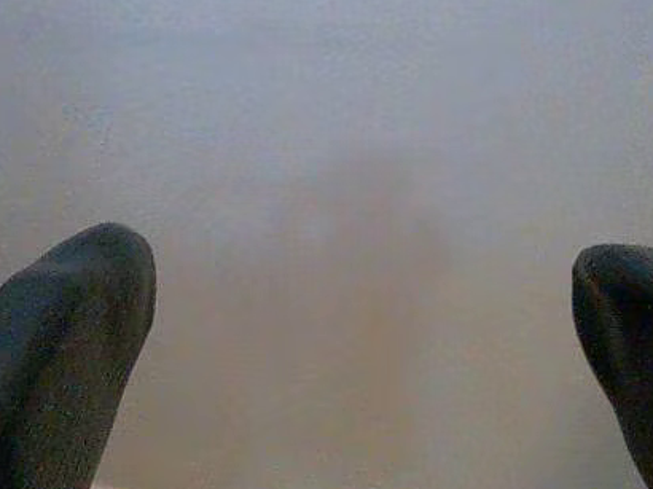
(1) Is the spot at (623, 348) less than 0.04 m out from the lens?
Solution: no
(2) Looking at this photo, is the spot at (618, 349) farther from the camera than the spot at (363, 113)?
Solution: no
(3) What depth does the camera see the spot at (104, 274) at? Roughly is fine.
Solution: 0.08 m
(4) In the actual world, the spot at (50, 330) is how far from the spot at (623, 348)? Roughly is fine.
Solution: 0.07 m
